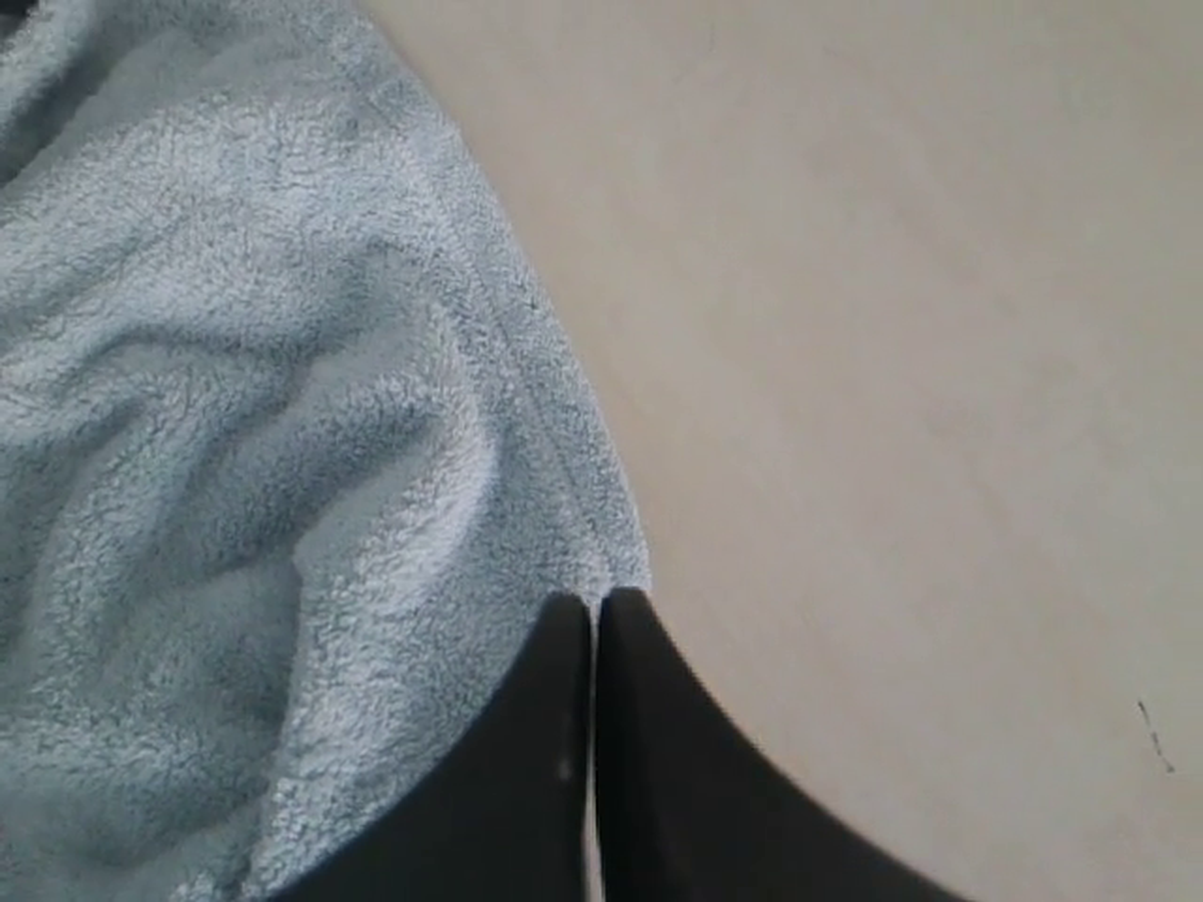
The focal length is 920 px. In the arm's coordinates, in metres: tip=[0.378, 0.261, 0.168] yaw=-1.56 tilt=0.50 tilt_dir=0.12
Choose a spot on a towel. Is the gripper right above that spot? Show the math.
Towel: at (311, 465)
Going straight down, the gripper lands at: (616, 593)
Gap right in the picture ≈ -0.089 m
Gap up in the picture ≈ 0.035 m
Picture right, in the arm's axes = (cos(yaw), sin(yaw)) = (cos(-1.56), sin(-1.56)) = (0.011, -1.000)
Picture up, in the arm's axes = (-sin(yaw), cos(yaw)) = (1.000, 0.011)
Move = gap right · picture right + gap up · picture up = -0.089 · (0.011, -1.000) + 0.035 · (1.000, 0.011) = (0.034, 0.089) m
Target = tip + move = (0.378, 0.261) + (0.034, 0.089) = (0.412, 0.350) m
Length of the move = √(0.034² + 0.089²) = 0.095 m
Lined up (within 0.02 m)? 0.095 ≥ 0.02, so no
